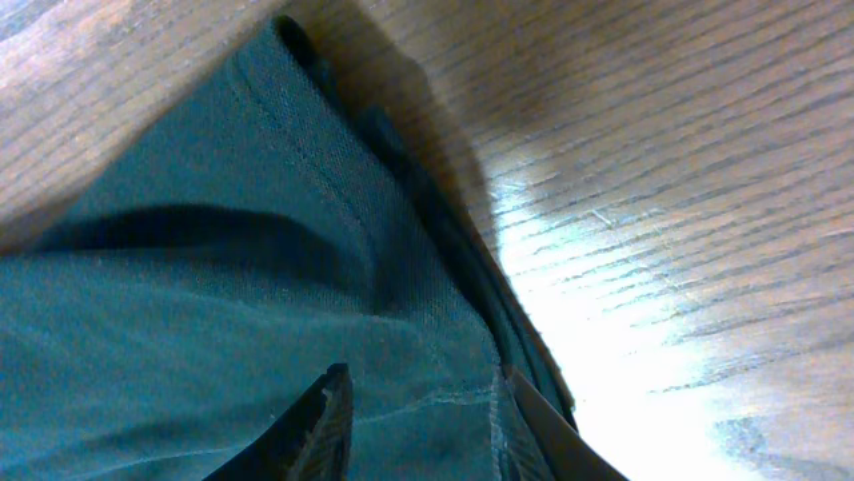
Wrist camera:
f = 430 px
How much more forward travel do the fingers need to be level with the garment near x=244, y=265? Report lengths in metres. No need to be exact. 0.05 meters
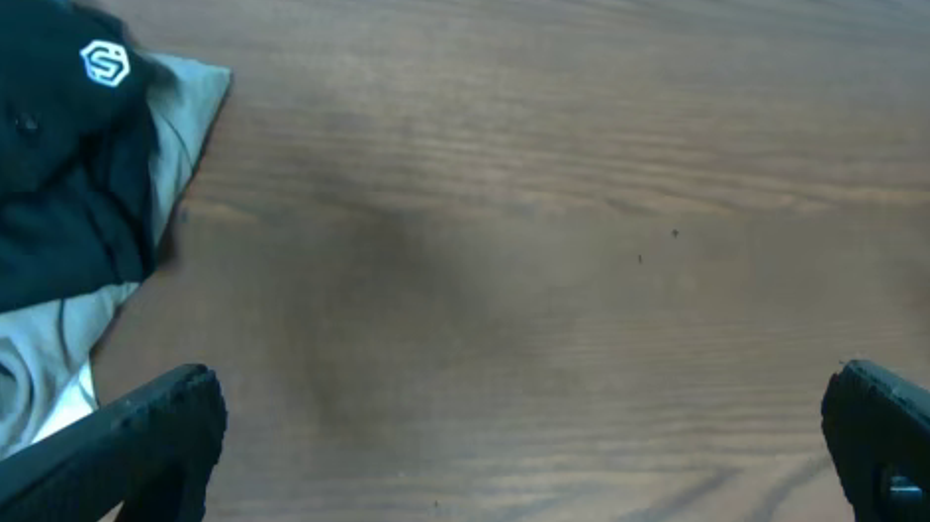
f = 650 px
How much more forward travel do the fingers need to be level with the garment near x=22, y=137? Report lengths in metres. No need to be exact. 0.18 meters
